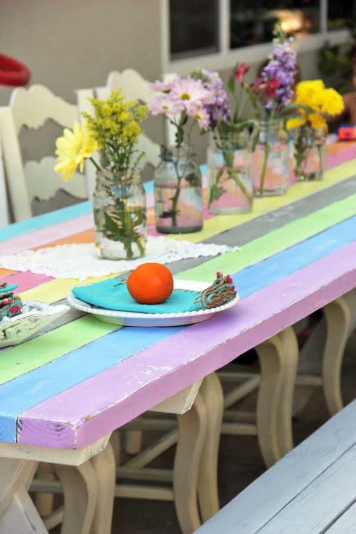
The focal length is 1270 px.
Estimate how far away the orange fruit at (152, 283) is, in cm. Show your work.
Edge pixels: (126, 283), (173, 283)
Actual span ≈ 8.2 cm
Apparent span = 173 − 126 = 47 px
Depth = focal length × actual span / apparent span = 1270 × 8.2 / 47 = 221.6 cm
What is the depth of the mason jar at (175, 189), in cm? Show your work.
Edge pixels: (175, 148), (179, 233)
Actual span ≈ 20.8 cm
Apparent span = √((179 − 175)² + (233 − 148)²) = 85 px
Depth = focal length × actual span / apparent span = 1270 × 20.8 / 85 = 310.8 cm
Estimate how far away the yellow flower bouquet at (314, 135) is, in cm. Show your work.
Edge pixels: (323, 83), (297, 180)
Actual span ≈ 30.6 cm
Apparent span = √((323 − 297)² + (180 − 83)²) = 100 px
Depth = focal length × actual span / apparent span = 1270 × 30.6 / 100 = 388.6 cm
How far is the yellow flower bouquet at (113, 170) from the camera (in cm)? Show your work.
Edge pixels: (112, 91), (109, 259)
Actual span ≈ 36.2 cm
Apparent span = √((112 − 109)² + (259 − 91)²) = 168 px
Depth = focal length × actual span / apparent span = 1270 × 36.2 / 168 = 273.7 cm
